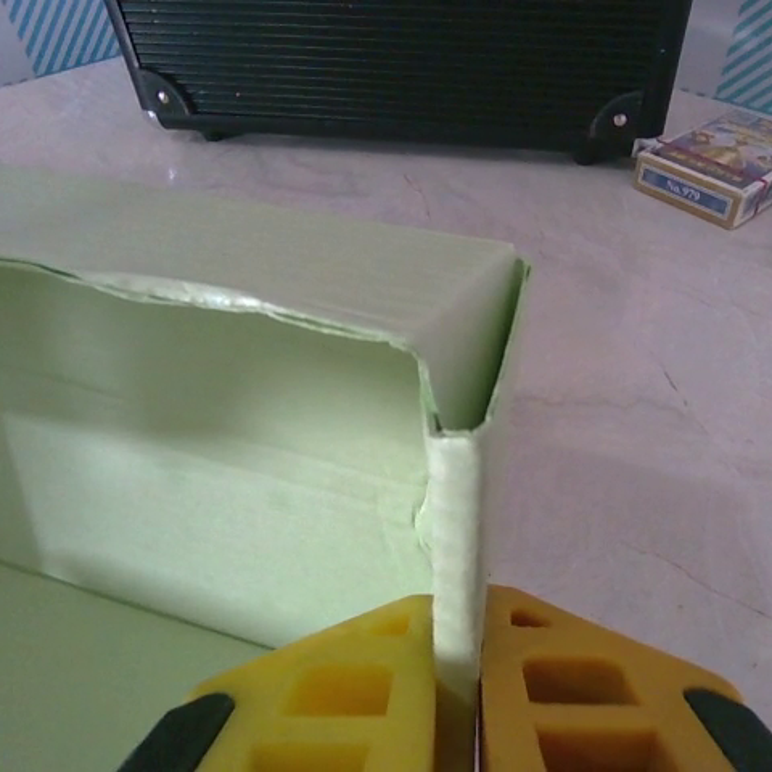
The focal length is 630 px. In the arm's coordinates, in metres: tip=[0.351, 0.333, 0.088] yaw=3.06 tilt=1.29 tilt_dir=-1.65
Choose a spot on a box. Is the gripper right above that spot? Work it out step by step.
Box: pixel (730, 168)
Spot straight below the gripper: (456, 626)
Error right in the picture ≈ 0.137 m
Error up in the picture ≈ 0.252 m
Picture right, in the arm's axes = (cos(yaw), sin(yaw)) = (cos(3.06), sin(3.06)) = (-0.997, 0.082)
Picture up, in the arm's axes = (-sin(yaw), cos(yaw)) = (-0.082, -0.997)
Move = error right × picture right + error up × picture up = 0.137 × (-0.997, 0.082) + 0.252 × (-0.082, -0.997) = (-0.157, -0.240) m
New position = tip + move = (0.351, 0.333) + (-0.157, -0.240) = (0.194, 0.093) m
Length of the move = √((-0.157)² + (-0.240)²) = 0.287 m
Lined up (within 0.02 m)? 0.287 ≥ 0.02, so no
